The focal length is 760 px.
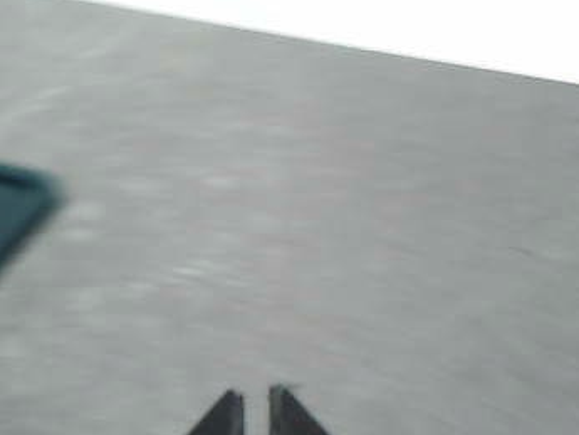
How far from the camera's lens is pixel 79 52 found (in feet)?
2.036

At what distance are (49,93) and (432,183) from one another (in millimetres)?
284

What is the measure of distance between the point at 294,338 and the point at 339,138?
220 mm

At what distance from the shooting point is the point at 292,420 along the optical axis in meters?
0.111

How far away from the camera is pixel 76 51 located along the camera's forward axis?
2.046 ft

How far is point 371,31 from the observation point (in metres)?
0.703

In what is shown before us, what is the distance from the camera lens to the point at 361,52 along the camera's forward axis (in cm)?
69.7

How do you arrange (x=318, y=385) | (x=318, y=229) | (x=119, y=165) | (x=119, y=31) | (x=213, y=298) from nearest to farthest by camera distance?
(x=318, y=385)
(x=213, y=298)
(x=318, y=229)
(x=119, y=165)
(x=119, y=31)

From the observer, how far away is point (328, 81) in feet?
2.079

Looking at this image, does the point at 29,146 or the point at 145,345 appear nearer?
the point at 145,345

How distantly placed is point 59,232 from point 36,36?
0.969ft

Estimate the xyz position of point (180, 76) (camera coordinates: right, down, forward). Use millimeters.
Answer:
(-88, -113, 609)

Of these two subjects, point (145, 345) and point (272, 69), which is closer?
point (145, 345)

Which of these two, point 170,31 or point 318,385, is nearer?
point 318,385

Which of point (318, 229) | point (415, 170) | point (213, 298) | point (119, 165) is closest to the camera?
point (213, 298)

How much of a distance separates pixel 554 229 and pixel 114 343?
283 millimetres

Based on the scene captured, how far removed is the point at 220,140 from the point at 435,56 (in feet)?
0.893

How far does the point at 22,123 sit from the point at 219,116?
137mm

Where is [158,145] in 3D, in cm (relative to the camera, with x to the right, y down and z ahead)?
(-8.8, -4.9, 50.7)

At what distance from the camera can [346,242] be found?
439mm

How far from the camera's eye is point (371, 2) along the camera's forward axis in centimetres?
69.0

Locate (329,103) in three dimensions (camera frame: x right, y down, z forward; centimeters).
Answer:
(3.1, -8.9, 59.8)

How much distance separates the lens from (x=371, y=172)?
0.513 m
